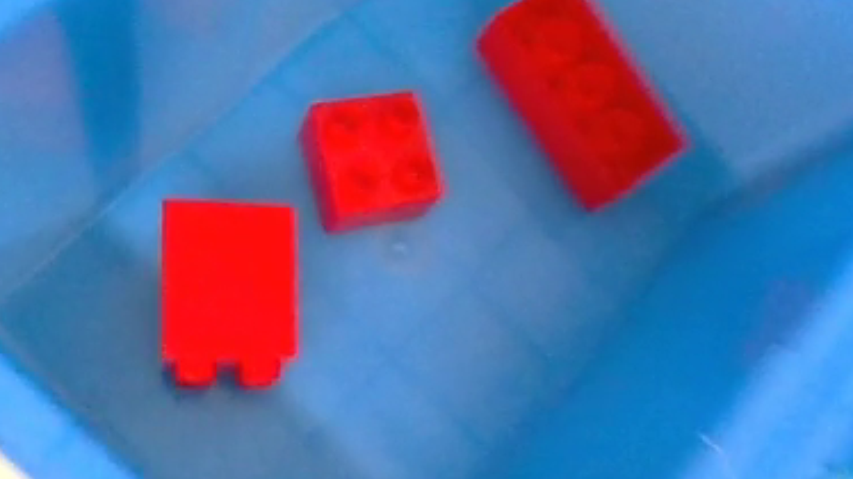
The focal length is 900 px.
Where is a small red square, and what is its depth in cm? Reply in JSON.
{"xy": [368, 144], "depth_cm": 24.5}
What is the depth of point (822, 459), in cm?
17.2
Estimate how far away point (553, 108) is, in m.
0.268
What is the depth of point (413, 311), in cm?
26.3
